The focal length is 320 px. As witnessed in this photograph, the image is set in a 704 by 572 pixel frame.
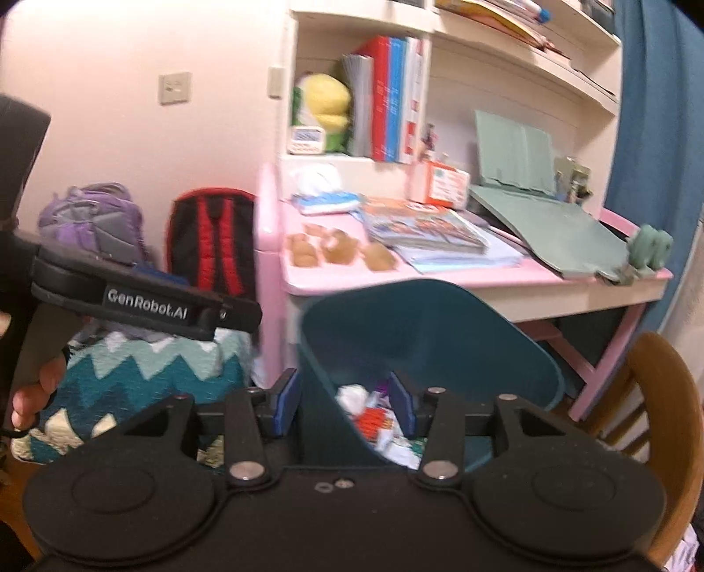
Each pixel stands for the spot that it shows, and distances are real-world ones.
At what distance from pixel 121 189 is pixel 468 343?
91.0cm

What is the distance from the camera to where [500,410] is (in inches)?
3.18

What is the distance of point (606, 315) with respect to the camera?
95.5 cm

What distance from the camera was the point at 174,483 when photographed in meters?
0.047

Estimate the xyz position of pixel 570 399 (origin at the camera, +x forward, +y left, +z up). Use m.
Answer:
(1.134, -0.980, -0.436)

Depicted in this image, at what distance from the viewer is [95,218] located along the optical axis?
1.919 ft

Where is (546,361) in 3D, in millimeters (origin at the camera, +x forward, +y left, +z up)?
(291, -209, -64)

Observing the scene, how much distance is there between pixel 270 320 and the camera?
0.476 m

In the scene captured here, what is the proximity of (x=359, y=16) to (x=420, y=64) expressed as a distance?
0.170 m

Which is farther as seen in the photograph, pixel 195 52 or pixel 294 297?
pixel 195 52

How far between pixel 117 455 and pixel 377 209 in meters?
0.591

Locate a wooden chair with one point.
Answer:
(660,423)

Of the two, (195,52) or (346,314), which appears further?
(195,52)

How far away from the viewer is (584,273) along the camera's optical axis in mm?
479

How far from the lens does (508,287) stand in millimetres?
462

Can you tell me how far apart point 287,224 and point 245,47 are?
1.860ft

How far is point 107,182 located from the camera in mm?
716

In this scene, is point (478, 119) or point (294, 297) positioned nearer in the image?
point (294, 297)
